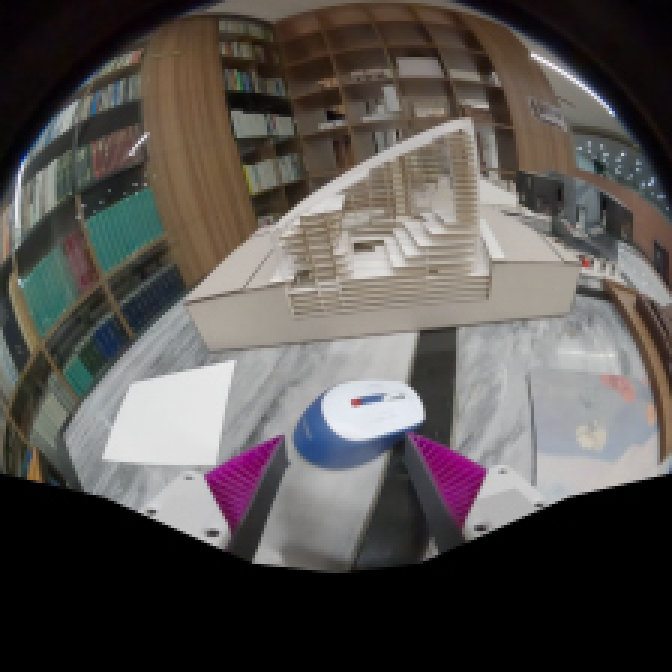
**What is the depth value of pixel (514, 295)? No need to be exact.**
~27 cm

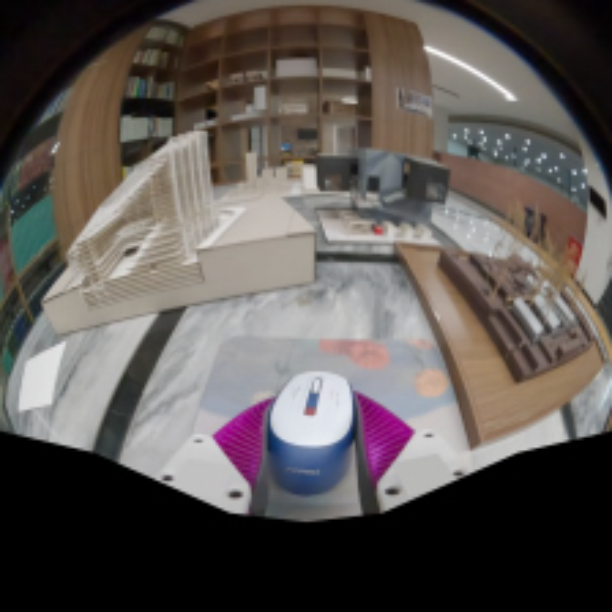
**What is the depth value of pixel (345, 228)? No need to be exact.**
~55 cm

